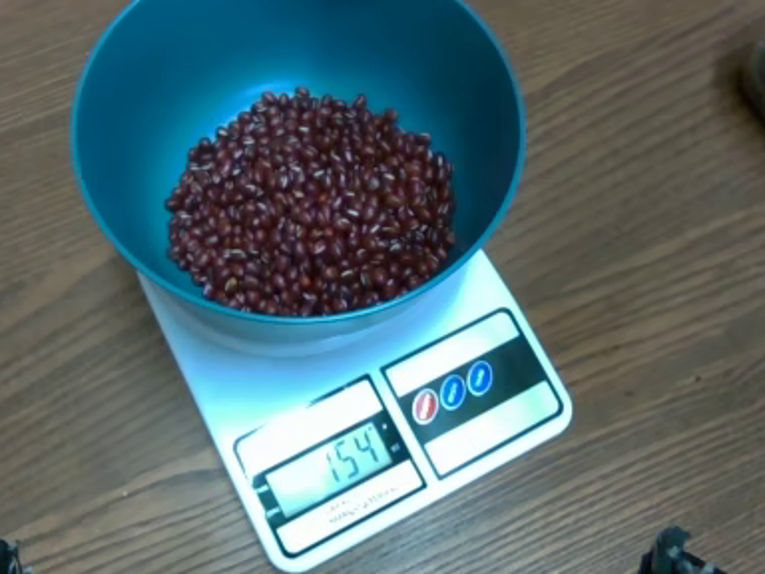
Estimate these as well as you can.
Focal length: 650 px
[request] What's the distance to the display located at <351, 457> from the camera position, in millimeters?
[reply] 287 mm
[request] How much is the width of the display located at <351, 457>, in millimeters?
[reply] 22 mm
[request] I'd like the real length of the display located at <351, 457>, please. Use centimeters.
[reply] 5.2 cm
